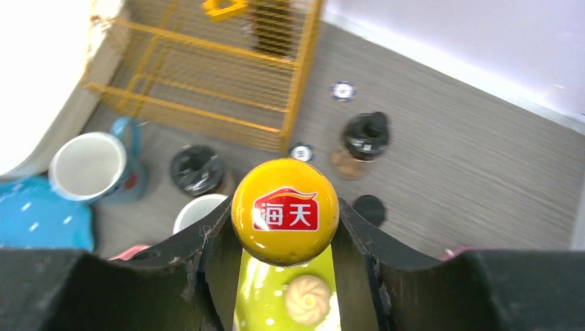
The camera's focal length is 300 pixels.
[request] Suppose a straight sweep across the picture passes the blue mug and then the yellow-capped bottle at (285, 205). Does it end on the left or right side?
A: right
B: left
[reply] A
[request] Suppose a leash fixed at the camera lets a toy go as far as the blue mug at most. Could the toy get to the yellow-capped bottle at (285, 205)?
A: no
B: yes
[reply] B
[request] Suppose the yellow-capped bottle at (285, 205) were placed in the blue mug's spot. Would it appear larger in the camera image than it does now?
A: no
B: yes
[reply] A
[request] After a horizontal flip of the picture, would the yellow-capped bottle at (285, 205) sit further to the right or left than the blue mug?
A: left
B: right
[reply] A
